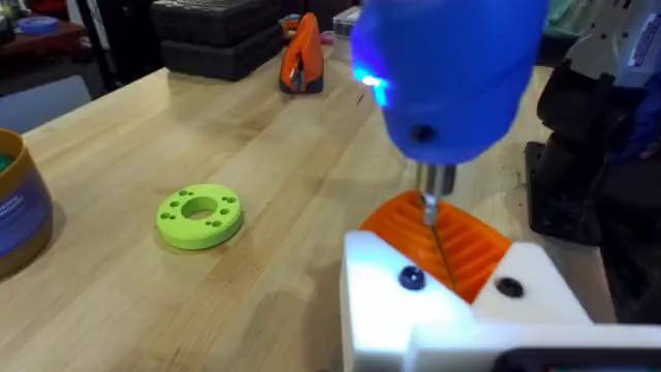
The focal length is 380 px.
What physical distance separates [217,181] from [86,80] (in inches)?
57.86

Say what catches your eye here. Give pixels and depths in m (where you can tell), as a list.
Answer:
- white holder (465,311)
- bucket (19,211): 0.333 m
- table (156,135): 0.561 m
- lime-green ring (198,216)

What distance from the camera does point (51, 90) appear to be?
1339 millimetres

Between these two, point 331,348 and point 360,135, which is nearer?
point 331,348

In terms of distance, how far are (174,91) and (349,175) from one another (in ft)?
1.309

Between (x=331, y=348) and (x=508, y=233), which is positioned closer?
(x=331, y=348)

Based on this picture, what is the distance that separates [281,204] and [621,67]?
0.358 metres

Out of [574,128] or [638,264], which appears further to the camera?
[638,264]

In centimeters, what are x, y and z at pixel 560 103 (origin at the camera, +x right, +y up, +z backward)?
(24.1, 8.9, -39.0)

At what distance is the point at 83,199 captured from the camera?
439 mm

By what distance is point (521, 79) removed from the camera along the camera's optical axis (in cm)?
8.7

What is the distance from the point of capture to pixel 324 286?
35.0cm

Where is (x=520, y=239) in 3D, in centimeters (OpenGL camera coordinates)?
(20.8, -5.3, -40.7)

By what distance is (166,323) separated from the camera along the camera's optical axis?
12.43 inches

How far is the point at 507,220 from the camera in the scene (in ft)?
1.416

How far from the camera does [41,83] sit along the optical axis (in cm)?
141.6

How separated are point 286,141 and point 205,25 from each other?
11.79 inches

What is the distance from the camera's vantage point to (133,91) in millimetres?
682
